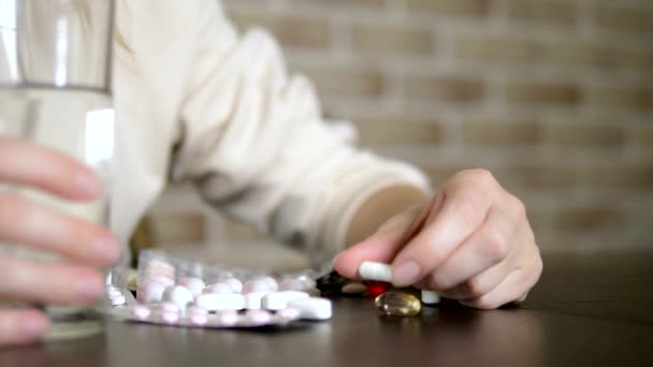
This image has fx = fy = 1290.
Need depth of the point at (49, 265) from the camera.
49.5 cm

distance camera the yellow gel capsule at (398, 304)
59.6 cm

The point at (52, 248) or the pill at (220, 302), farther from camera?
the pill at (220, 302)

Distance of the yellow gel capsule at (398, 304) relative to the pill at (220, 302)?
8.2 cm

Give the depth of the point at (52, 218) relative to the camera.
48.9 cm

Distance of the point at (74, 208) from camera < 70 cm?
yep

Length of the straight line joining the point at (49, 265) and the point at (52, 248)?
0.7 cm

